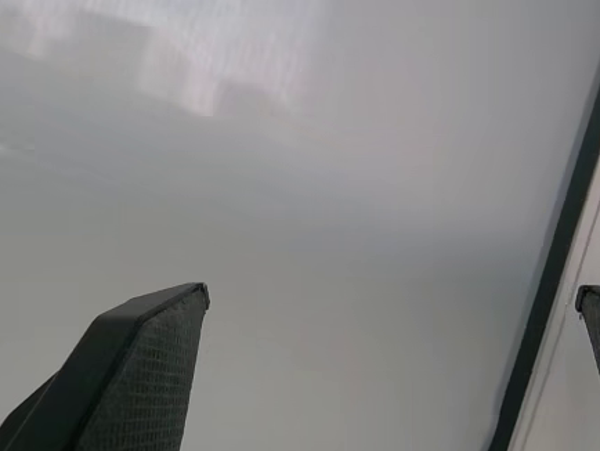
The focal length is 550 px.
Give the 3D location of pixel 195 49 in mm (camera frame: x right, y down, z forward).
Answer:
(-99, -169, 546)

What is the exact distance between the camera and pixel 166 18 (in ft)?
1.744

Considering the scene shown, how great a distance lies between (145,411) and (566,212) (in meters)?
0.802

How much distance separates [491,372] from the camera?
2.536 feet

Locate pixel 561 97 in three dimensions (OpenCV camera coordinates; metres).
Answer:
(0.371, -0.182, 0.756)

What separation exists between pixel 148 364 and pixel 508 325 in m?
0.774

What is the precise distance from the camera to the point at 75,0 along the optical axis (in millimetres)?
507

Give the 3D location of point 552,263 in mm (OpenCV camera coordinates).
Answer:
(371, 55, 772)

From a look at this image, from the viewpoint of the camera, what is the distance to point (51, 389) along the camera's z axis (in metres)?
0.067

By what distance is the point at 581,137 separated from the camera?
761 mm

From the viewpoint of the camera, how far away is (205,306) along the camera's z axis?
111 mm

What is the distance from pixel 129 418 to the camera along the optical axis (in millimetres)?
71

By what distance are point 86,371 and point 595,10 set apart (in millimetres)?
873

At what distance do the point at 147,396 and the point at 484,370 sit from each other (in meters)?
0.776

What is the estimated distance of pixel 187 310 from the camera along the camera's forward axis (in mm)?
95

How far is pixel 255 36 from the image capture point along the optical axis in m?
0.560

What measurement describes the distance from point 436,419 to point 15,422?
78.0 centimetres
